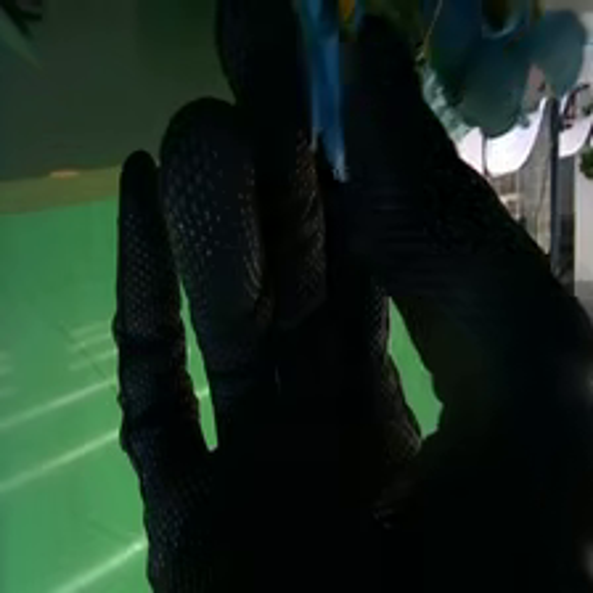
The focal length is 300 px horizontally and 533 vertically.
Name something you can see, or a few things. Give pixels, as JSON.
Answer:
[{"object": "slim light-blue strip", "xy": [324, 83]}]

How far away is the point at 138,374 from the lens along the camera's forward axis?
0.349 feet
